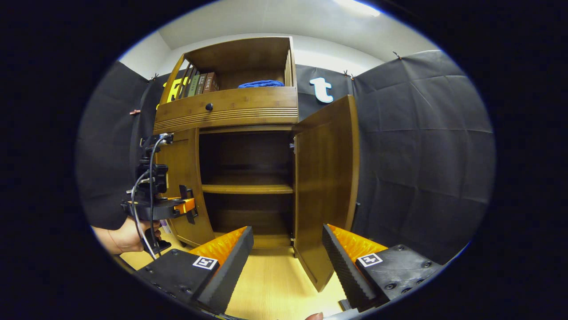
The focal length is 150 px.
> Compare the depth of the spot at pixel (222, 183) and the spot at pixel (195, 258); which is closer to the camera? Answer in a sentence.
Comparing the spot at pixel (222, 183) with the spot at pixel (195, 258), the nearer to the camera is the spot at pixel (195, 258).
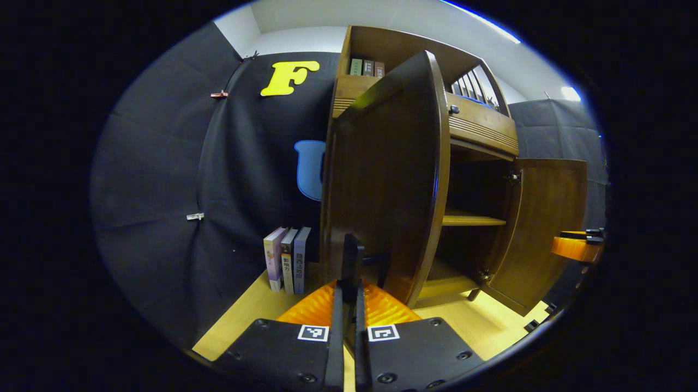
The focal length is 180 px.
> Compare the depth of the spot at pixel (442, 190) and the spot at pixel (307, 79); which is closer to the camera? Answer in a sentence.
Comparing the spot at pixel (442, 190) with the spot at pixel (307, 79), the nearer to the camera is the spot at pixel (442, 190).
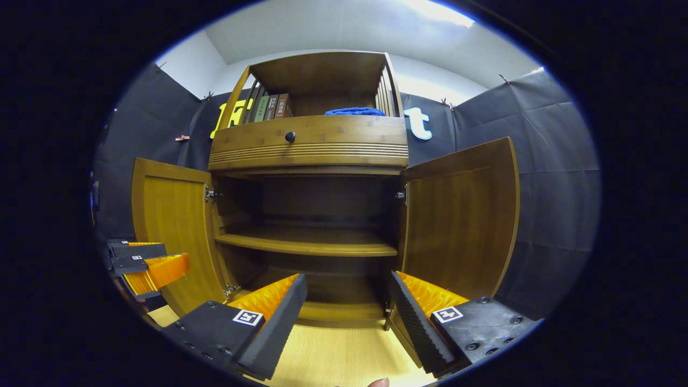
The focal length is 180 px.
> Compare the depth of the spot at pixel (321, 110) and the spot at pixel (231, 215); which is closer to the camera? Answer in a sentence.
Comparing the spot at pixel (321, 110) with the spot at pixel (231, 215), the nearer to the camera is the spot at pixel (231, 215).
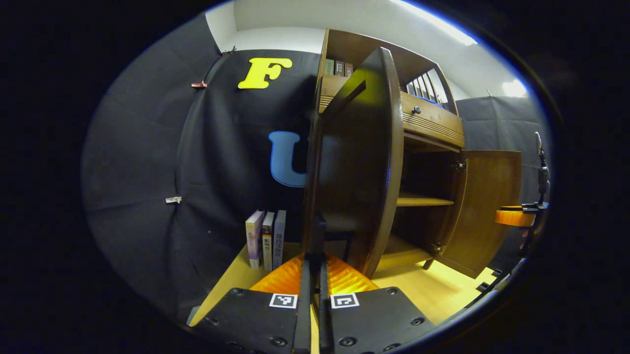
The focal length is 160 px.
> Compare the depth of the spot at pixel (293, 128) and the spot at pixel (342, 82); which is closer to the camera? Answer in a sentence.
Comparing the spot at pixel (293, 128) with the spot at pixel (342, 82), the nearer to the camera is the spot at pixel (342, 82).
